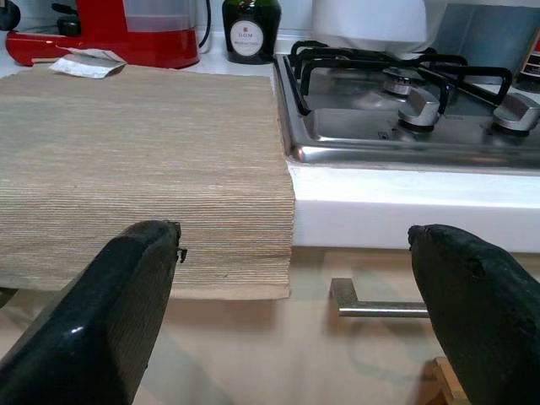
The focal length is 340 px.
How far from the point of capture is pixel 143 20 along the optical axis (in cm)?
46.6

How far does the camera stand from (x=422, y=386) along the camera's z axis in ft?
1.058

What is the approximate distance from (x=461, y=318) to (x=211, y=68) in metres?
0.541

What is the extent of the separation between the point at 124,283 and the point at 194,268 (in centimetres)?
15.2

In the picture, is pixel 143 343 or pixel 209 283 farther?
pixel 209 283

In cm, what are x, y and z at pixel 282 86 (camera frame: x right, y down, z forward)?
(1.6, -13.4, 41.0)

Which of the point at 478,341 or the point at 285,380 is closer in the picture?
the point at 478,341

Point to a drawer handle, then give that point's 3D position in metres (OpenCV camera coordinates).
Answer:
(380, 305), at (0.080, 0.077, 0.244)

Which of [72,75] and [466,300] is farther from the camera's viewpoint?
[72,75]

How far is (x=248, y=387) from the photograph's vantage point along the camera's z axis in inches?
12.92

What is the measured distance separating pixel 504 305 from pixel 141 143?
0.818 ft

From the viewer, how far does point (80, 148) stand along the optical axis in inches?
9.61

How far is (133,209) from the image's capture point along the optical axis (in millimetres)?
195

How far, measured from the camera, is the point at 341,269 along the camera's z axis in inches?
9.60

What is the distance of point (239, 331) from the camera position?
283 mm

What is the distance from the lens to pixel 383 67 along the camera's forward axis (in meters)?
0.475

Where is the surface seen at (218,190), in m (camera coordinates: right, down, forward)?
(-0.030, -0.004, 0.201)

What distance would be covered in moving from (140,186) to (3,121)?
0.591 ft
